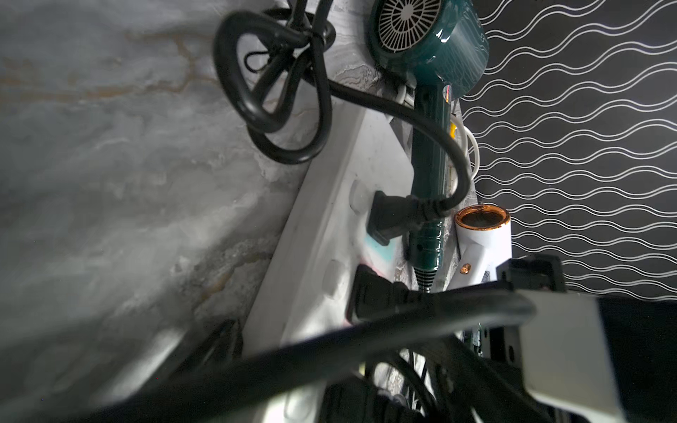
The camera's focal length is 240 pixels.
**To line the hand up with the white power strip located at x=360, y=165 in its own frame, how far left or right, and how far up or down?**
0.015 m right, then 0.046 m up

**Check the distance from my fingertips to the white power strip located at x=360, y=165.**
0.077 m

